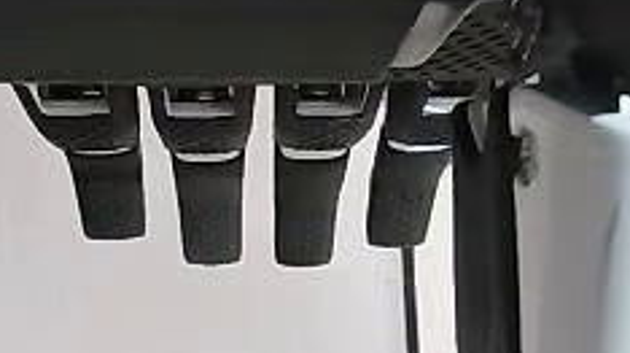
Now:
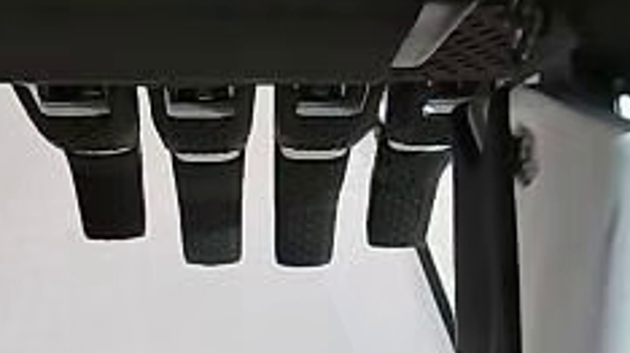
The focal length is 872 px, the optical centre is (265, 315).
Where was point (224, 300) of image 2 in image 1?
out of view
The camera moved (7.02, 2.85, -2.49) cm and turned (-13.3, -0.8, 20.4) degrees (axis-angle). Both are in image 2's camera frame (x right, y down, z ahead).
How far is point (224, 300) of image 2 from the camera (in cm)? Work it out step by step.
In image 1: out of view, so can't triangulate
Depth ≈ 111.4 cm
